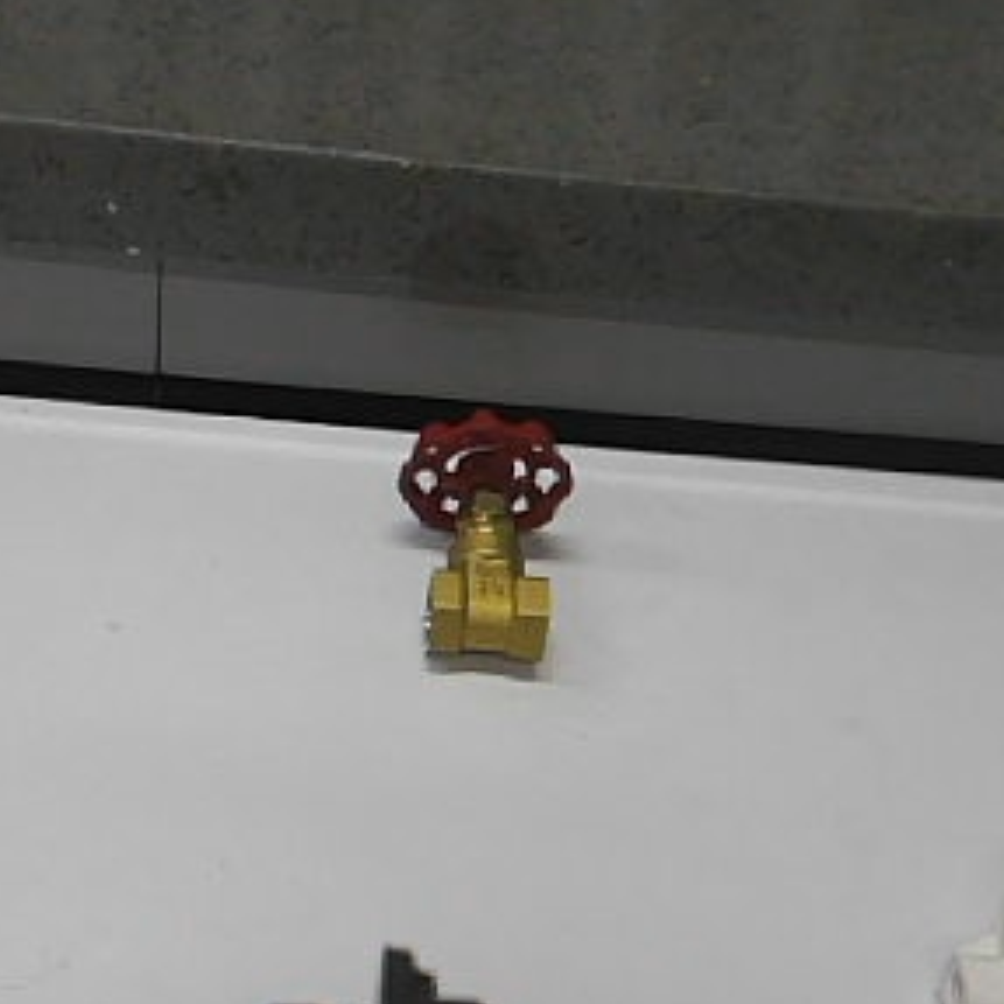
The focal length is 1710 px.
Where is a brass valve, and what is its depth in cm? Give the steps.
Location: (484, 477)
Endpoints: (471, 652), (491, 415)
Apparent size = √((491 - 471)² + (652 - 415)²) = 238 px
Actual size ≈ 7.1 cm
Distance = focal length · actual size / apparent size = 1710 · 7.1 / 238 = 51.0 cm
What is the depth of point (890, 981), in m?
0.42
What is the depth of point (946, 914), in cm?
43.8
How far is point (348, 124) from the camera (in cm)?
52.7
